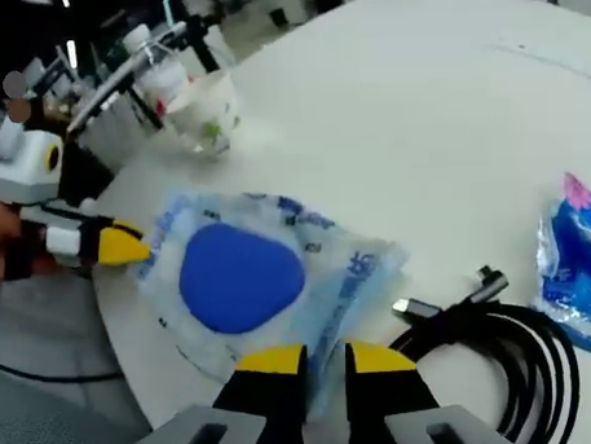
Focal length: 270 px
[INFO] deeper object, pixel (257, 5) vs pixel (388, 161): pixel (257, 5)
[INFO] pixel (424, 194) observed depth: 16.9cm
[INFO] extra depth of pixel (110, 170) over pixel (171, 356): 130.5cm
